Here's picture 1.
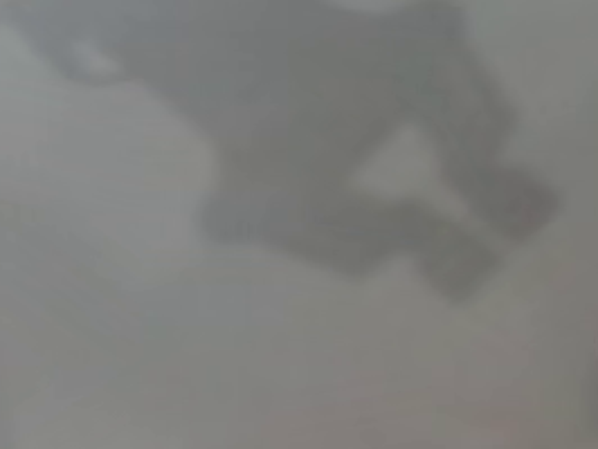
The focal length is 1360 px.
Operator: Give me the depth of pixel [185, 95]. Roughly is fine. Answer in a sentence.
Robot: That's 370 mm.
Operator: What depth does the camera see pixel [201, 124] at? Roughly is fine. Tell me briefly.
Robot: 364 mm, roughly.
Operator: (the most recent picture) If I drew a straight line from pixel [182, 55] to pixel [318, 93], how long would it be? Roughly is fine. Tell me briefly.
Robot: approx 41 mm
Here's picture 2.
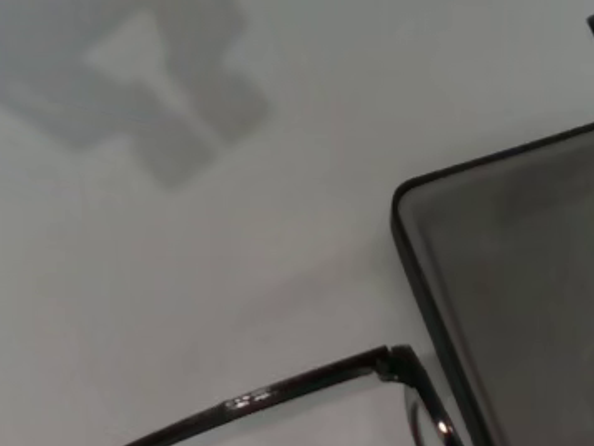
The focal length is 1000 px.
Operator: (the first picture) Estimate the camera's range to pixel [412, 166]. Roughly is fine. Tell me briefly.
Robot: Estimated at 342 mm.
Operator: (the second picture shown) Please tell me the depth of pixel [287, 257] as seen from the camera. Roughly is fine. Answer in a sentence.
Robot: I'd estimate 248 mm.
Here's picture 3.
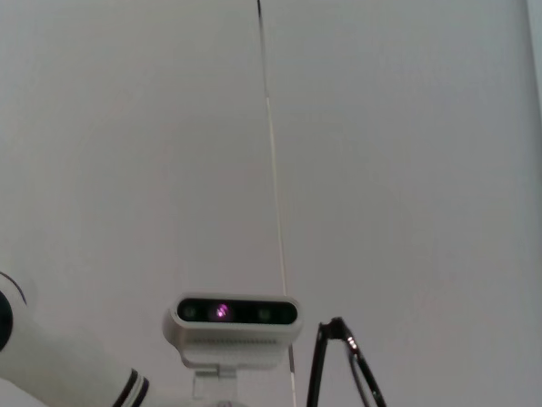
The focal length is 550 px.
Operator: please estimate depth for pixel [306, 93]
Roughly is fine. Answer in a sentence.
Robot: That's 812 mm.
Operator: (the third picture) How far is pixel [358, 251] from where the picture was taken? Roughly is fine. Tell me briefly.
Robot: Maybe 810 mm.
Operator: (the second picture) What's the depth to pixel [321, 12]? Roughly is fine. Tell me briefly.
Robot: 271 mm.
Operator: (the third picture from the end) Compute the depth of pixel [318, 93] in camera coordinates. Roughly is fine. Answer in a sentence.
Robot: I'd estimate 360 mm.
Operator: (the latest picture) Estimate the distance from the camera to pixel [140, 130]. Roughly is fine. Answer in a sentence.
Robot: I'd say 788 mm.
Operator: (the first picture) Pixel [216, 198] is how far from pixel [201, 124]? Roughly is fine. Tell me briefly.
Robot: About 24 mm, straight-line.
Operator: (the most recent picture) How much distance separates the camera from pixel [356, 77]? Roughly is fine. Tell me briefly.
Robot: Roughly 818 mm.
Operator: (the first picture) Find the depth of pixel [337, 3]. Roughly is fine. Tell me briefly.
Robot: Estimated at 373 mm.
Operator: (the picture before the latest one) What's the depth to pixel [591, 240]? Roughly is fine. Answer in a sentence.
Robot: It's 242 mm away.
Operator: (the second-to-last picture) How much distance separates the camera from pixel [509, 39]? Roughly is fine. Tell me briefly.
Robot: 268 mm, roughly.
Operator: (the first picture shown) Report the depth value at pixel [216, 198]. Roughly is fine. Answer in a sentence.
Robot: It's about 351 mm away.
